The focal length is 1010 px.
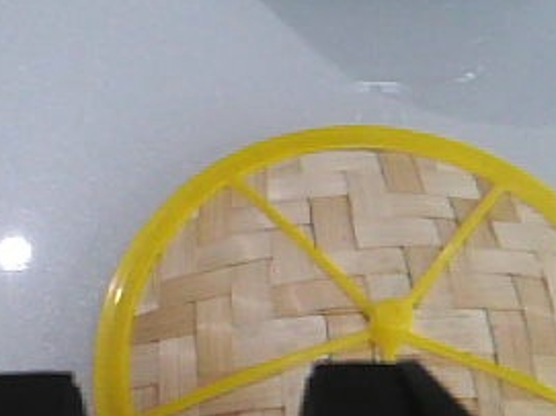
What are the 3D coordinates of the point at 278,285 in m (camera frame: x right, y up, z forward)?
(0.000, -0.030, 0.392)

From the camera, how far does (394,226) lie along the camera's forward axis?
41.1 centimetres

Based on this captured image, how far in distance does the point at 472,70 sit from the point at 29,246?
0.752 ft

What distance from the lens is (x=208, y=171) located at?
0.437 metres

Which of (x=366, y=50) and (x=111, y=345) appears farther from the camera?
(x=366, y=50)

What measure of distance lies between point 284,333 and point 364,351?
0.030m

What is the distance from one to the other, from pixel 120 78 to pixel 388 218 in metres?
0.155

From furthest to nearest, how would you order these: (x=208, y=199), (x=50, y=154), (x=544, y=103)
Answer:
(x=544, y=103), (x=50, y=154), (x=208, y=199)

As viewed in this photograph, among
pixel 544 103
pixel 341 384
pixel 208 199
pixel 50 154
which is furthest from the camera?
pixel 544 103

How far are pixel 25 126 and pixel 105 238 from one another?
0.242 ft

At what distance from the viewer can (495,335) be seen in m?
0.384

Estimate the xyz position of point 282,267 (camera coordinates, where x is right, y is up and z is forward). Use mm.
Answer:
(1, -23, 397)

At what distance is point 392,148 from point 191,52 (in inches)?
4.63

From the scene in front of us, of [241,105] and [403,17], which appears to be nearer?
[241,105]

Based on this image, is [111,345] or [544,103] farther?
[544,103]

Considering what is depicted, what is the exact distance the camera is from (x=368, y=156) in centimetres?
44.1

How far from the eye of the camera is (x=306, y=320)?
1.251ft

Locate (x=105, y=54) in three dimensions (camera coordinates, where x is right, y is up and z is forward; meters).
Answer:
(-0.085, 0.076, 0.493)

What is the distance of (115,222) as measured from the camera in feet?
1.446

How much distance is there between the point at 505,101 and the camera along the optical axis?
0.491 meters

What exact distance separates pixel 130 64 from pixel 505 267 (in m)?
0.203

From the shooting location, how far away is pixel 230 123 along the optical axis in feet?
1.556

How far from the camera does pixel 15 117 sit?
46.8 centimetres
